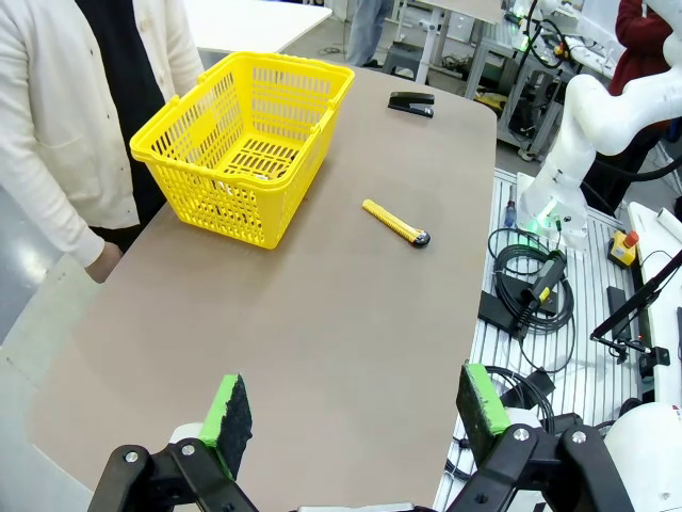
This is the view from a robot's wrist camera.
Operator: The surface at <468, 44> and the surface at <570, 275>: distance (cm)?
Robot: Roughly 312.4cm.
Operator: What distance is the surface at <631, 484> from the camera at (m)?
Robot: Maybe 0.241m.
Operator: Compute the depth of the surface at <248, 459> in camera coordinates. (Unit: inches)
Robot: That's 17.6in.
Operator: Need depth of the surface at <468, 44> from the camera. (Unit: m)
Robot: I'd estimate 3.111m.
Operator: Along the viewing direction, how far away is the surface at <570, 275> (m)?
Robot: It's 0.856m away.
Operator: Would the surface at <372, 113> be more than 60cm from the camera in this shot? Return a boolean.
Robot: True
